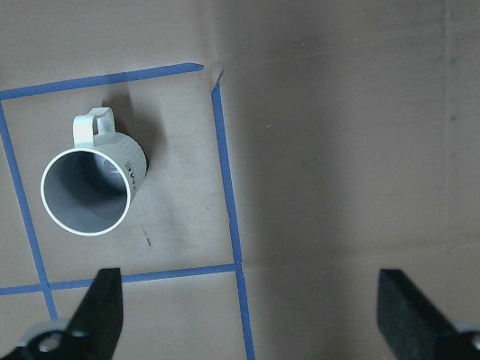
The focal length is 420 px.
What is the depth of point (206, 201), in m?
0.48
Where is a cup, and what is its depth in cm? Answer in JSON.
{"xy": [90, 181], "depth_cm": 47.0}
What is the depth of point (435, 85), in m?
0.44
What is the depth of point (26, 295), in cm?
52.2
